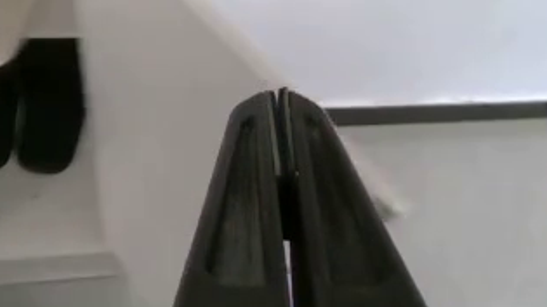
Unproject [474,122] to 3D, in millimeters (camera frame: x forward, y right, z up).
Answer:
(1376, 474, 75)

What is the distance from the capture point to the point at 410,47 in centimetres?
110.3

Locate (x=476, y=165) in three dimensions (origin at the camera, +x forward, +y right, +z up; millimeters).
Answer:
(1334, 463, -27)

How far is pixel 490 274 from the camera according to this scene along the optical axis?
1.243m

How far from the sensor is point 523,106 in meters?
1.380

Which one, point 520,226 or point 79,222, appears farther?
point 520,226

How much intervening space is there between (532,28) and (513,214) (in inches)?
16.86

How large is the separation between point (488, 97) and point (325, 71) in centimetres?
44.8

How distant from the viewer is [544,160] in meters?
1.382

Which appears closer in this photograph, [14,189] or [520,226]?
[14,189]

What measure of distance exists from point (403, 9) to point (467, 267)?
583 millimetres

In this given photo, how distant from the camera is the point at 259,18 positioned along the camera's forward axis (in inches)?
37.14

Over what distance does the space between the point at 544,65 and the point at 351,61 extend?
1.458 ft

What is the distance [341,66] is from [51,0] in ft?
2.128

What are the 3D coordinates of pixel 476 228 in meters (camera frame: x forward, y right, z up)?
(1.278, 0.443, -0.163)

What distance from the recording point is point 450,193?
1293 millimetres

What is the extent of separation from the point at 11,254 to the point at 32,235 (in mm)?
44

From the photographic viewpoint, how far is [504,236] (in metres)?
1.286

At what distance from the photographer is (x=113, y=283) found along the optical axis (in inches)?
41.98

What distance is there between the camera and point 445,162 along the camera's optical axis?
131.9 cm
